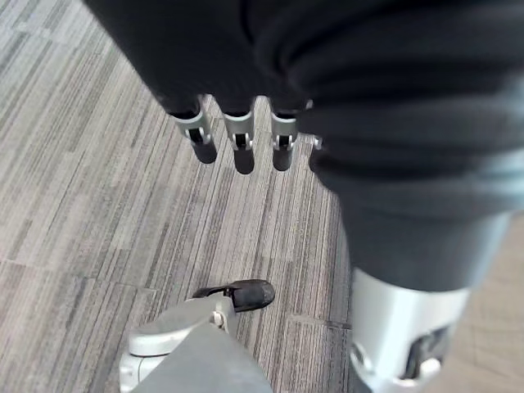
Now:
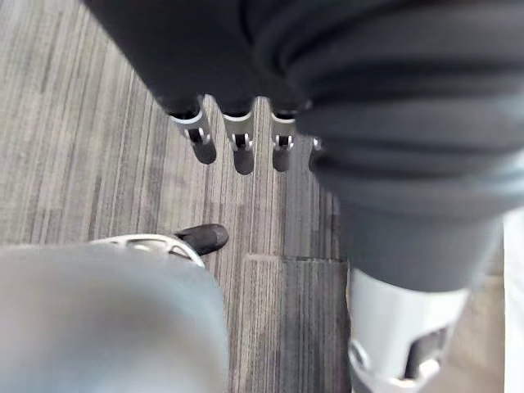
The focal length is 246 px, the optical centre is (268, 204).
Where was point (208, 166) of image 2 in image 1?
[263, 221]
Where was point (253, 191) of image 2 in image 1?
[302, 249]
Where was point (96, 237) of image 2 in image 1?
[154, 279]
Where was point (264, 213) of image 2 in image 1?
[312, 272]
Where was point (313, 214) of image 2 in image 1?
hidden
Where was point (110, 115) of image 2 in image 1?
[184, 169]
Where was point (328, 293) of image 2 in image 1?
hidden
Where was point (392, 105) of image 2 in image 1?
on the gripper
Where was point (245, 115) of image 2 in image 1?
on the gripper
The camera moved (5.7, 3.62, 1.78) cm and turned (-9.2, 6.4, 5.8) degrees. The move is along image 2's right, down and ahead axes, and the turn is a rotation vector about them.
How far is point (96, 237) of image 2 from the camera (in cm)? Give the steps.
Match in image 1: (154, 279)
Lens distortion: small
Without the rotation = (154, 279) rotated by (9.2, -6.4, -5.8) degrees = (131, 253)
Shift in x = 131 - 96 = 35 px
Pixels from centre = 131 - 268 = -137 px
Depth = (focal length * move right - pixels from centre * move ahead) / shift = (246 * 5.7 - (-137) * 1.78) / 35 = (1402.2 - (-243.86)) / 35 = 1646.06 / 35 = 47.0 cm
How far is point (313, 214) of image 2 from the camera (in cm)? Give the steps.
Match in image 1: hidden, so can't triangulate
Depth ≈ 63.2 cm
